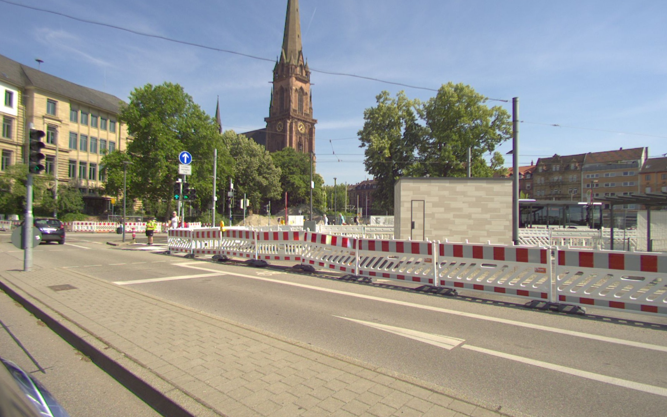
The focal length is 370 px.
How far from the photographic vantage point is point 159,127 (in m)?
49.6

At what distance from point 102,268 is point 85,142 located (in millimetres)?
61429

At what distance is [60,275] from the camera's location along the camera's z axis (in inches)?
327

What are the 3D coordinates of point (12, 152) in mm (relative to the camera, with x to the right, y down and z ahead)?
(-44925, -7547, 50917)

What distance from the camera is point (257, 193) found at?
2589 inches

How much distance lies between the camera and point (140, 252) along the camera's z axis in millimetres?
17259

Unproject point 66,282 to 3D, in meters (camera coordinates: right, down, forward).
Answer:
(-5.37, 1.45, 7.33)

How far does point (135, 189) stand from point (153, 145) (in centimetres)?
1124

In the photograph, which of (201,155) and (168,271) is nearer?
(168,271)

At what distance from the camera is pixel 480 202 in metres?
12.3

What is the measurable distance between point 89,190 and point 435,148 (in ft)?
187

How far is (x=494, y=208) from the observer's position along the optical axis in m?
12.3

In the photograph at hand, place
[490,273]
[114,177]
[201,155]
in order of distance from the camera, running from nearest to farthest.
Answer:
[490,273], [114,177], [201,155]

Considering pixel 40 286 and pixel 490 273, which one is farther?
pixel 490 273

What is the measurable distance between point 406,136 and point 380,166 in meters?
6.97

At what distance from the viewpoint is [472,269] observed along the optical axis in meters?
12.4

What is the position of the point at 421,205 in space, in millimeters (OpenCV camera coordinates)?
(2986, -90, 12448)

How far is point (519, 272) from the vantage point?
1198 cm

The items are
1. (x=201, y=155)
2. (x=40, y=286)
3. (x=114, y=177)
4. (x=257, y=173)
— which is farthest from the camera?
(x=257, y=173)

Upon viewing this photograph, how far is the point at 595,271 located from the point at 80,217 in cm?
5343

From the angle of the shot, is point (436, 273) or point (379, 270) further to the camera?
point (379, 270)

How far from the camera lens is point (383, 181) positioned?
179 feet

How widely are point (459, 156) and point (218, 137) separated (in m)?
34.6
